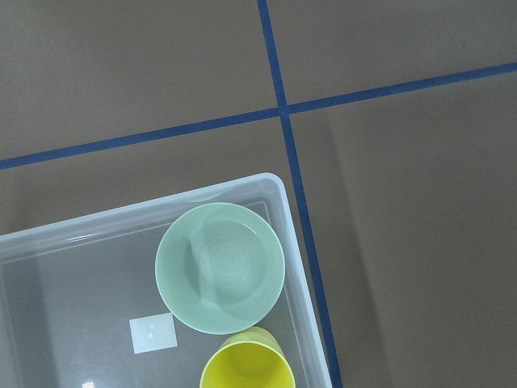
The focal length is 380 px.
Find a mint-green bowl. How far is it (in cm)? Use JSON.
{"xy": [220, 267], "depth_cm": 38.6}
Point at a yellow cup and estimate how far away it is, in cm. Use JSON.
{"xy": [246, 365], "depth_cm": 37.8}
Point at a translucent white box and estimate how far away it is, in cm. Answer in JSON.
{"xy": [137, 208], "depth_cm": 29.9}
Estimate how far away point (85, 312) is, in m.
0.385
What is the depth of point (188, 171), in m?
0.396
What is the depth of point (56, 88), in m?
0.402
